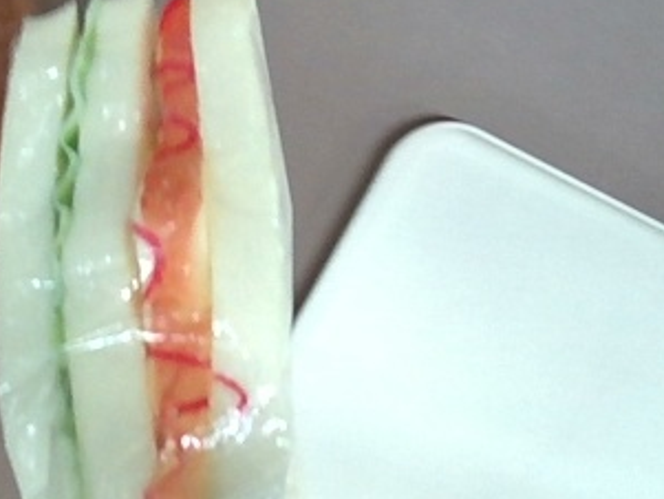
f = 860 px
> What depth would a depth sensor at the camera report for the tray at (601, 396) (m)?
0.518 m
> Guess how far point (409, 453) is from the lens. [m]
0.513 m
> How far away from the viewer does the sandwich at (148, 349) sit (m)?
0.125 m
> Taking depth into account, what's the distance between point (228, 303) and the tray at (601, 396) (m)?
0.432 m
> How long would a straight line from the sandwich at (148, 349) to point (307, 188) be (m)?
0.323 m
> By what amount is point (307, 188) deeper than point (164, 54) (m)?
0.298 m
